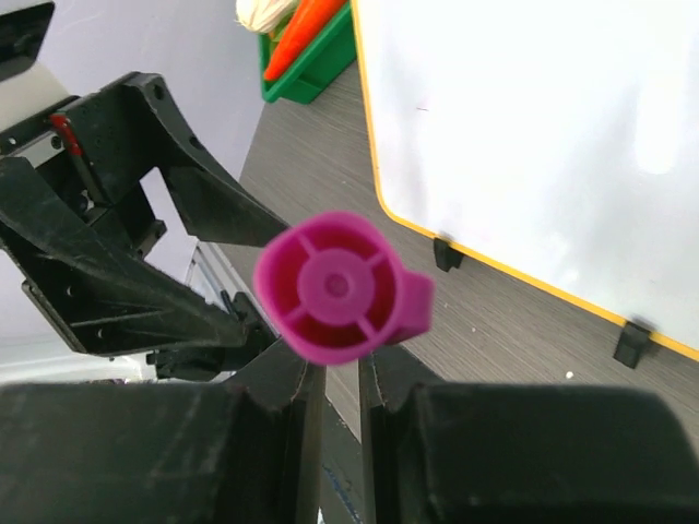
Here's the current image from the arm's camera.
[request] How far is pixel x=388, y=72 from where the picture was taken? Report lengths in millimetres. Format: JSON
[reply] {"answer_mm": 326}
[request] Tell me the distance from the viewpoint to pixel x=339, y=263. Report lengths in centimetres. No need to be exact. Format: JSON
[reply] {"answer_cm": 6}
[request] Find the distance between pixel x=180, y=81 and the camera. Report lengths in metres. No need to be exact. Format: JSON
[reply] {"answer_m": 0.65}
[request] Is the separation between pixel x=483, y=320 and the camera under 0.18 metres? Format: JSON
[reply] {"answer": false}
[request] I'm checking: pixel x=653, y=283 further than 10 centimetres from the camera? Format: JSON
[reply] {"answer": true}
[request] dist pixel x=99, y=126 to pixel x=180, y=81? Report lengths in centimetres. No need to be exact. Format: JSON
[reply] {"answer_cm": 51}
